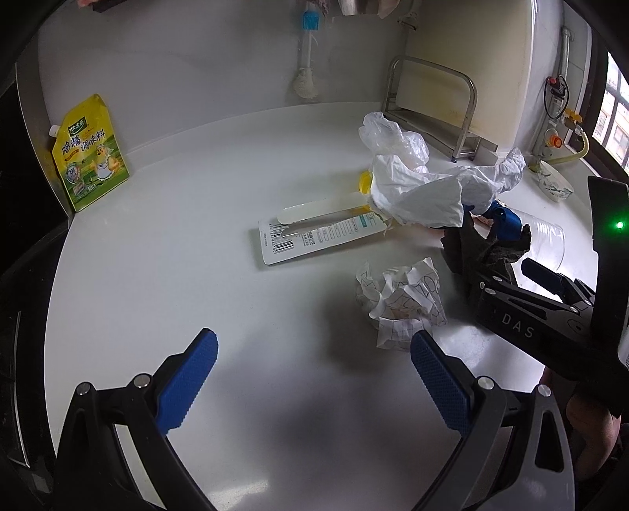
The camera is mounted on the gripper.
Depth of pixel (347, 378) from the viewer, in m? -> approx. 0.148 m
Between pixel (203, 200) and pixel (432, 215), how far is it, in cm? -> approx. 24.2 cm
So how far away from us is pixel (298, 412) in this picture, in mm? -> approx. 132 mm
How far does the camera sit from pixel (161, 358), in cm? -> approx. 14.5 cm
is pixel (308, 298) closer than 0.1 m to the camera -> no
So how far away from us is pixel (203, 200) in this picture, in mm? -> approx. 257 mm
